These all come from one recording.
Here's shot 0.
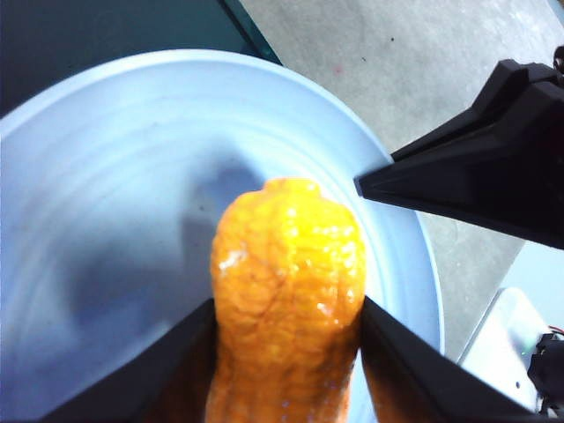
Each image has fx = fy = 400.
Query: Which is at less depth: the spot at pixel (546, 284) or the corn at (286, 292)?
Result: Closer: the corn at (286, 292)
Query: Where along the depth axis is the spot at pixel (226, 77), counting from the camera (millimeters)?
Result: Somewhere near 150 mm.
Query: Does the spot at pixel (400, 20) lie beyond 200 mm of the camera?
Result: Yes.
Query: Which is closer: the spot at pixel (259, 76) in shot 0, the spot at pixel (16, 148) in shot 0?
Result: The spot at pixel (16, 148) in shot 0, by the look of it.
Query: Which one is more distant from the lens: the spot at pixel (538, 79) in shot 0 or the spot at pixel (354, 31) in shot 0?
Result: My answer is the spot at pixel (354, 31) in shot 0.
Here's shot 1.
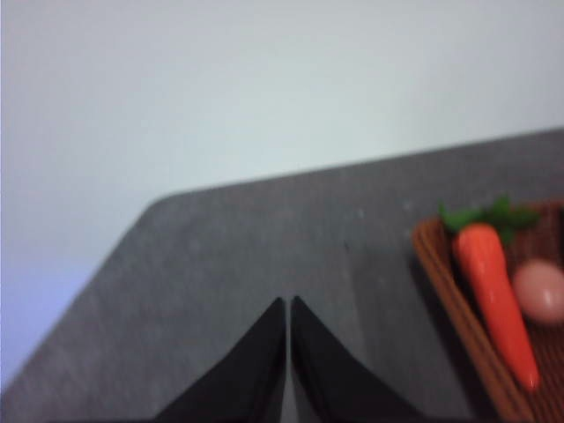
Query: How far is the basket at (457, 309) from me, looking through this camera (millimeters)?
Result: Its depth is about 281 mm.
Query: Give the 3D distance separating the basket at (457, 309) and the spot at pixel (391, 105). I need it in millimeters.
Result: That's roughly 471 mm.
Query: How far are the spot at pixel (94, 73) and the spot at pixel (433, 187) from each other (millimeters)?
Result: Somewhere around 571 mm.
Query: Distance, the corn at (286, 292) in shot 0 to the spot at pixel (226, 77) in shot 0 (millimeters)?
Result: My estimate is 91 mm.
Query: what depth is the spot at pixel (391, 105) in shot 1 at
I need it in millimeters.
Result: Its depth is about 677 mm.
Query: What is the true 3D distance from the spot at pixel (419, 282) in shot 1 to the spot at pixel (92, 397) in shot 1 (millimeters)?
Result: 325 mm
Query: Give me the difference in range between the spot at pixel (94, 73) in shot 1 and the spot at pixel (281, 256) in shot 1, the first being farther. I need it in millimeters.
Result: By about 165 mm.
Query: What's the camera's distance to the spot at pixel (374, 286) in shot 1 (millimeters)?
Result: 418 mm or so.
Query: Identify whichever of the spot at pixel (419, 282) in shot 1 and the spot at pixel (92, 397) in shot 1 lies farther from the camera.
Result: The spot at pixel (419, 282) in shot 1, it's more distant.
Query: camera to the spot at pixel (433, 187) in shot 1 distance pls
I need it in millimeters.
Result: The spot at pixel (433, 187) in shot 1 sits about 591 mm away.
